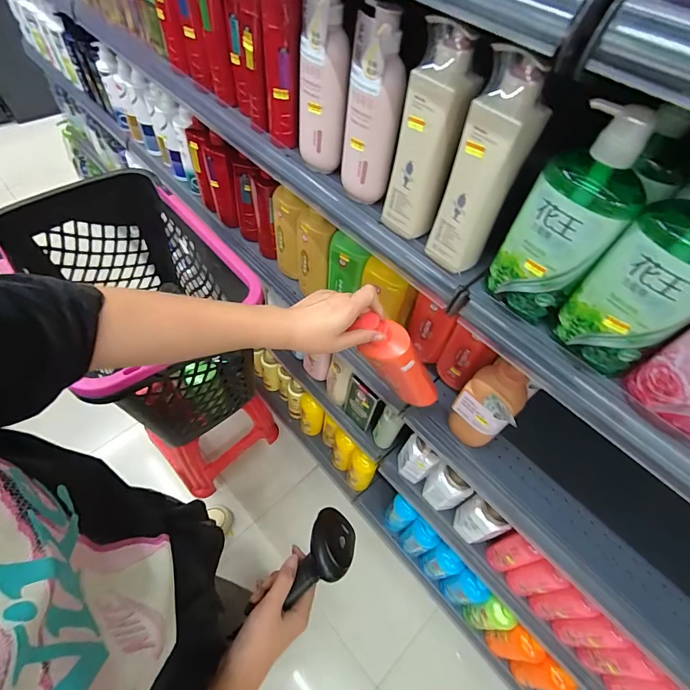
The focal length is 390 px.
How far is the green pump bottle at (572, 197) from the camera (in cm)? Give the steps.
Edges: (652, 109), (511, 310)
True span ≈ 24.9 cm
Apparent span = √((652 - 511)² + (310 - 109)²) = 246 px
Distance = focal length · true span / apparent span = 390 · 24.9 / 246 = 39.5 cm
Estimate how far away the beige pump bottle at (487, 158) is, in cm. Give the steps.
Edges: (530, 53), (449, 272)
True span ≈ 26.0 cm
Apparent span = √((530 - 449)² + (272 - 53)²) = 233 px
Distance = focal length · true span / apparent span = 390 · 26.0 / 233 = 43.5 cm
